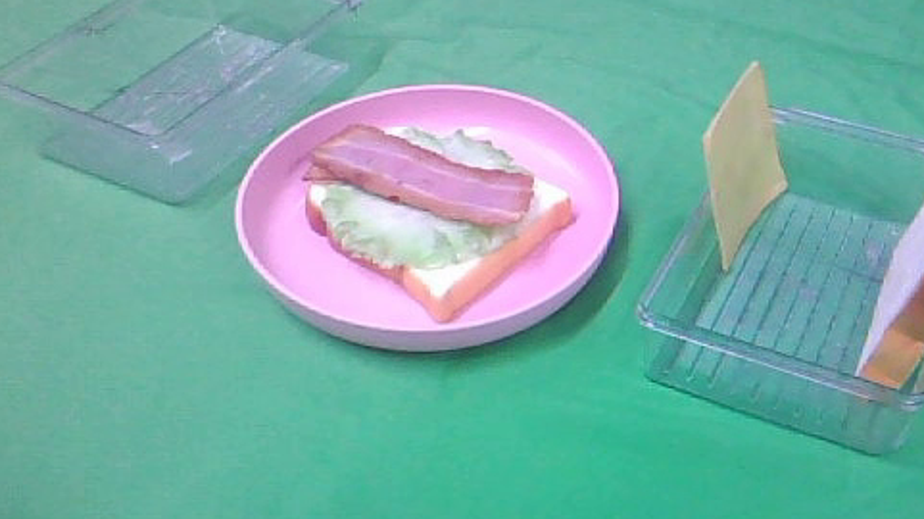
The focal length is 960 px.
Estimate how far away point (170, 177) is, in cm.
57.8
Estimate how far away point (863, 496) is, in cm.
43.0
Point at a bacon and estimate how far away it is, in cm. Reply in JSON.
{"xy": [367, 158], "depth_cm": 53.6}
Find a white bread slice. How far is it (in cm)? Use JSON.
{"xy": [444, 289], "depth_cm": 48.6}
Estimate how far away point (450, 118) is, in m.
0.59
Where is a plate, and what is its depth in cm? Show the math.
Position in the image: (339, 295)
Endpoints: (235, 218), (615, 218)
Apparent size = 615 - 235 = 380 px
Physical size ≈ 20.2 cm
Distance = focal length · physical size / apparent size = 960 · 20.2 / 380 = 51.0 cm
